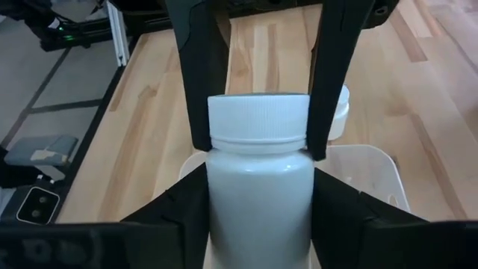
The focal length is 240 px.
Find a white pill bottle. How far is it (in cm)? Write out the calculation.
Pixel: (259, 163)
Opposite edges: (208, 181), (313, 181)
Size in pixels = 313 - 208 = 105 px
Real size: about 3.3 cm
Distance from the camera = focal length * real size / size in pixels = 240 * 3.3 / 105 = 7.5 cm
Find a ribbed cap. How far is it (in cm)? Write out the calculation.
Pixel: (255, 119)
Opposite edges: (209, 119), (307, 117)
Size in pixels = sqrt((307 - 209)^2 + (119 - 117)^2) = 98 px
Real size: about 3.1 cm
Distance from the camera = focal length * real size / size in pixels = 240 * 3.1 / 98 = 7.6 cm
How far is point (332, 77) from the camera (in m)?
0.076
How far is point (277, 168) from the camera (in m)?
0.071
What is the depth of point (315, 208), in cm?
8.9
